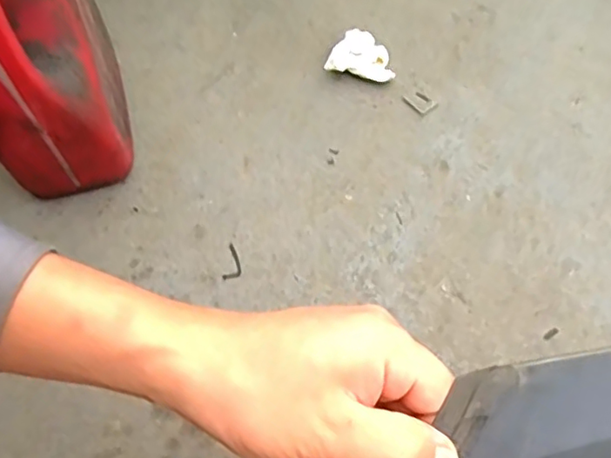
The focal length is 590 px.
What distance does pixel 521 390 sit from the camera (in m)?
0.231

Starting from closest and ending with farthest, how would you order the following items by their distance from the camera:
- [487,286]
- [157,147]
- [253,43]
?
1. [487,286]
2. [157,147]
3. [253,43]

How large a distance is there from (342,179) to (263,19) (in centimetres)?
22.7

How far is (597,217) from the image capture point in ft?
1.844

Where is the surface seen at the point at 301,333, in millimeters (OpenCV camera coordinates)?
(-1, 39, 222)

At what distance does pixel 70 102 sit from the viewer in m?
0.448

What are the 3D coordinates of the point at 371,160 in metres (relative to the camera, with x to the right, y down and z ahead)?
(0.065, -0.068, 0.591)

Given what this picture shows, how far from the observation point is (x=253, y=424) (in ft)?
0.701

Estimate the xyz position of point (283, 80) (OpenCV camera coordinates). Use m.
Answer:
(-0.024, -0.160, 0.639)

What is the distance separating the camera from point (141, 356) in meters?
0.223

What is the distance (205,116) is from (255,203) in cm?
11.6

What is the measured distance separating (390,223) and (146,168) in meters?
0.246

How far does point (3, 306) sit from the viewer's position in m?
0.219

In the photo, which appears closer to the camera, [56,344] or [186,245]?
[56,344]

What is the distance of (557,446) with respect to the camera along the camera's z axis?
0.753ft

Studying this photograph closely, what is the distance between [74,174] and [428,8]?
0.429 m

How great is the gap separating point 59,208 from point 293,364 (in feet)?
1.410

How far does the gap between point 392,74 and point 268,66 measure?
0.443ft

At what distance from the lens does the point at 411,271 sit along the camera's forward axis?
545 mm

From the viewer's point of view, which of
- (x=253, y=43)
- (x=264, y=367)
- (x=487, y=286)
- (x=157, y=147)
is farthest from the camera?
(x=253, y=43)

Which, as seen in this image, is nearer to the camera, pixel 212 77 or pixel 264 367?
pixel 264 367

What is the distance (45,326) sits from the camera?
21.9cm

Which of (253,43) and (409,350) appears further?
(253,43)
